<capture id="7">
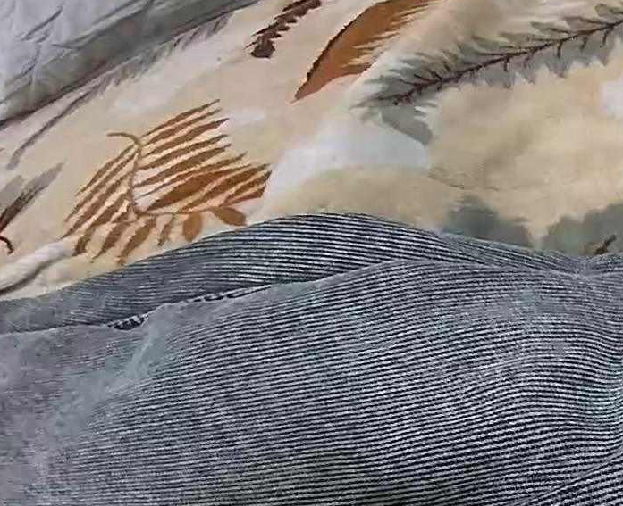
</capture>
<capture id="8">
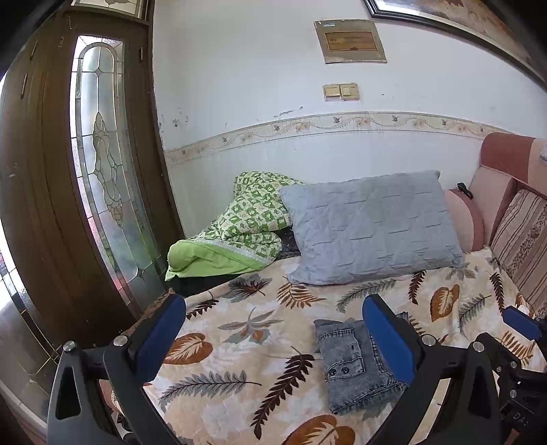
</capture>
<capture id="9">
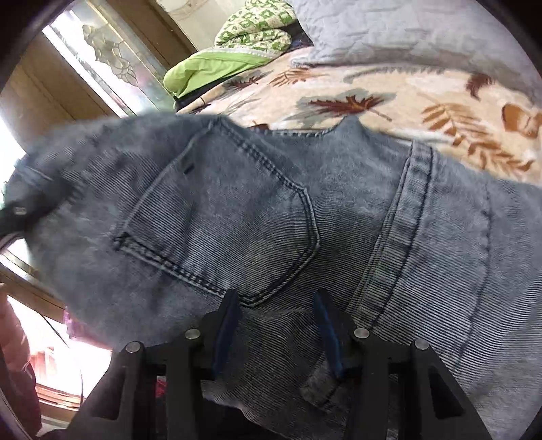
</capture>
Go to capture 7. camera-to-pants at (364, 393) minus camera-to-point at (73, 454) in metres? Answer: Estimated -0.025 m.
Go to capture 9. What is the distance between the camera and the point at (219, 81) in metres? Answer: The camera is 0.478 m from the point at (219, 81).
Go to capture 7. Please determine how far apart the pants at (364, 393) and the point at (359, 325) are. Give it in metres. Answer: About 0.018 m apart.
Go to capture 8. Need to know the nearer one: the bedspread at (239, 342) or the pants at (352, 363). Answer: The pants, by the look of it.
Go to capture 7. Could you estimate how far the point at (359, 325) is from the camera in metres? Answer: I'd say 0.138 m.
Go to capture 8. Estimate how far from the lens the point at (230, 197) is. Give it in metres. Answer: Approximately 1.203 m.
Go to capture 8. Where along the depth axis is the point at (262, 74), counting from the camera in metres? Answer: Estimated at 0.869 m.
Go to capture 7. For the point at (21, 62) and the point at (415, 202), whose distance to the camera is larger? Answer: The point at (21, 62), by depth.
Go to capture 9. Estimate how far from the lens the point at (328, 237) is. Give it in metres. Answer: Looks like 0.127 m.
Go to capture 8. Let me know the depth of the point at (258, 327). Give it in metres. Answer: Somewhere near 0.537 m.
